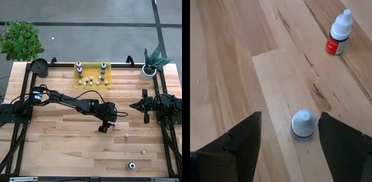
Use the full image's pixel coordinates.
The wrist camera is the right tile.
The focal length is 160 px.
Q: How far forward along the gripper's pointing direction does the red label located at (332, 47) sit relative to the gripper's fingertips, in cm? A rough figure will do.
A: 7 cm.
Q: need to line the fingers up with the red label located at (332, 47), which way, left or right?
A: Right.
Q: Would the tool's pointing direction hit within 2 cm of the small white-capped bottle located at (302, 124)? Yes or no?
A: Yes.
